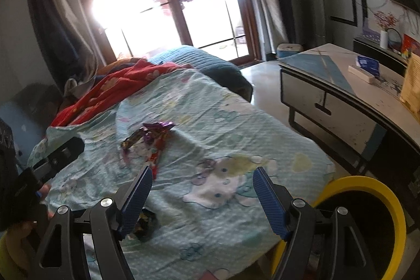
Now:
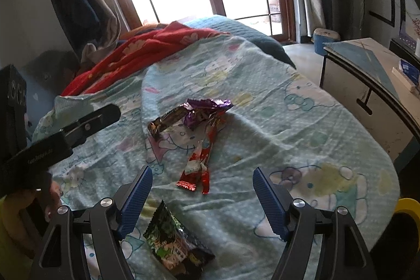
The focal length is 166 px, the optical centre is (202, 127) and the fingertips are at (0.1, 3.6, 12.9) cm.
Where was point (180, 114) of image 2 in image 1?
[140, 134]
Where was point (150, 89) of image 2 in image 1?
[122, 119]
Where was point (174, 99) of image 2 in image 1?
[138, 125]
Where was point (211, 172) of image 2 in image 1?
[159, 168]
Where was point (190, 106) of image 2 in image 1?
[146, 128]
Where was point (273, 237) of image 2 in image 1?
[193, 202]
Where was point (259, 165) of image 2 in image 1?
[190, 160]
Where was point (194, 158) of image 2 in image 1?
[147, 160]
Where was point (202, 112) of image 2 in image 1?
[155, 131]
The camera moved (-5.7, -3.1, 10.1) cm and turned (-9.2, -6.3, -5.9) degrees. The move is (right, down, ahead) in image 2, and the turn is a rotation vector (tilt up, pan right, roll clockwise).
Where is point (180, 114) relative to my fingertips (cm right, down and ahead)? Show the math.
Same point in image 1: (140, 134)
Lens distortion: too large to triangulate
Estimated depth ≈ 23.0 cm
Right of the camera ≈ -3.2 cm
Down from the camera ≈ -1.8 cm
Offset = (right, down, depth) - fingertips = (-3.2, -1.8, 23.0) - (0.1, 3.6, 12.9) = (-3.3, -5.4, 10.1) cm
If I closed now, would that point be between the fingertips? no
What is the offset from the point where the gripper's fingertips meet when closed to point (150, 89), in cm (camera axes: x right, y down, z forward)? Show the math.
Same point in image 1: (122, 119)
Lens distortion: small
Corrected for the turn = (122, 119) rotated by (9.2, 6.3, 5.9) degrees = (144, 86)
Disparity in x = 144 - 150 = -6 px, too small to triangulate
Estimated depth ≈ 32.2 cm
Right of the camera ≈ -10.8 cm
Down from the camera ≈ -7.8 cm
Offset = (right, down, depth) - fingertips = (-10.8, -7.8, 32.2) - (0.1, 3.6, 12.9) = (-10.9, -11.4, 19.3) cm
If I closed now, would that point be between the fingertips? no
